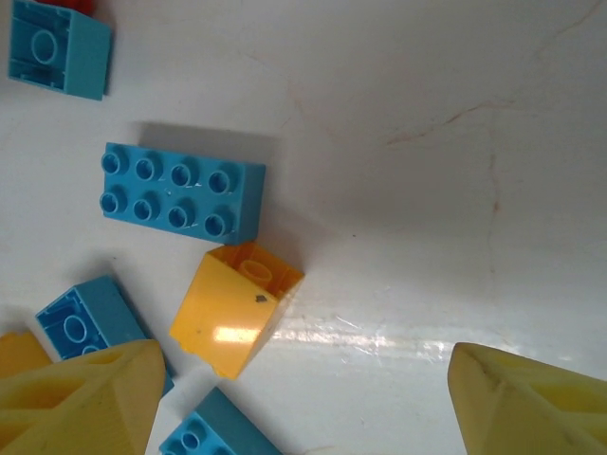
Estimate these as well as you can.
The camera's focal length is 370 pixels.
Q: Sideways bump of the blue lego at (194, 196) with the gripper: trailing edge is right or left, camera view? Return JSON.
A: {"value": "right"}
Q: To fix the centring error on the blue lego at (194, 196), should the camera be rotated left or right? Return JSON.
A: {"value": "left"}
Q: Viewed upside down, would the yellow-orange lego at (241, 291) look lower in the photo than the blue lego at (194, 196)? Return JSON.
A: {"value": "no"}
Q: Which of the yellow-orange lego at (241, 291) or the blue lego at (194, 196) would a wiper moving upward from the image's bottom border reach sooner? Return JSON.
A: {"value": "the yellow-orange lego"}
